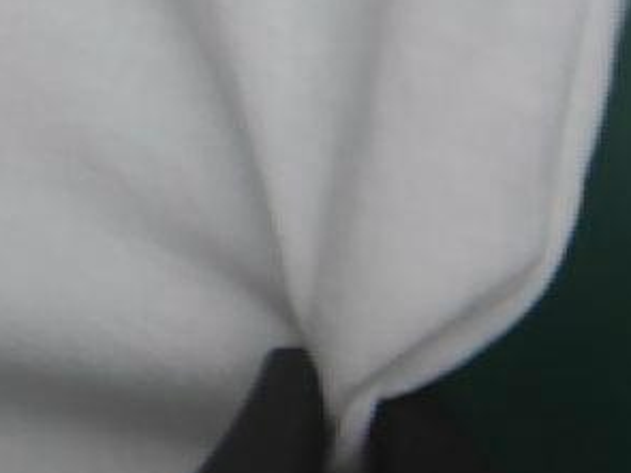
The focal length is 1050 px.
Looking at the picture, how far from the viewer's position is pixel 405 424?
0.100 m

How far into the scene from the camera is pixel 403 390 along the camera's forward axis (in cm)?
10.7

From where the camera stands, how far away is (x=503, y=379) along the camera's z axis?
0.163 m

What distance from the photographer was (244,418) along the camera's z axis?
0.102 meters
